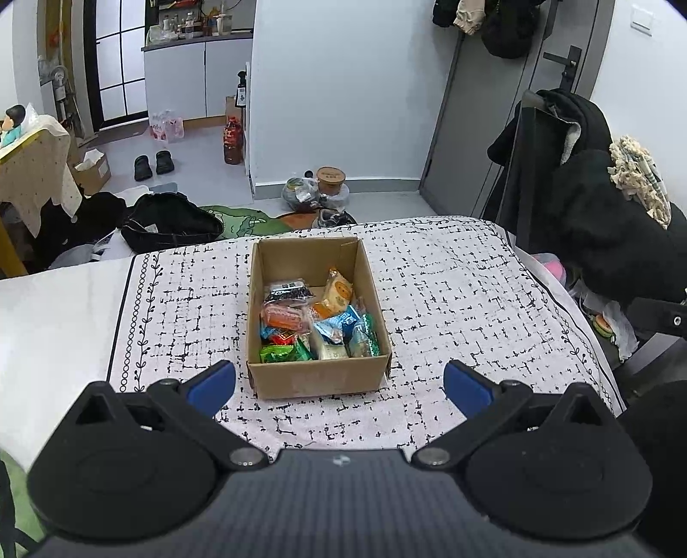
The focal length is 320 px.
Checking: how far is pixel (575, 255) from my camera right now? 0.55 metres.
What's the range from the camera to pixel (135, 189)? 1.48 metres.
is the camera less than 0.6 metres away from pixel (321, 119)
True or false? False.
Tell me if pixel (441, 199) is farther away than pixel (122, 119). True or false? False.
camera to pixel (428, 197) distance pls 1.73 metres.
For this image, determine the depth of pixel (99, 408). 0.07 metres.
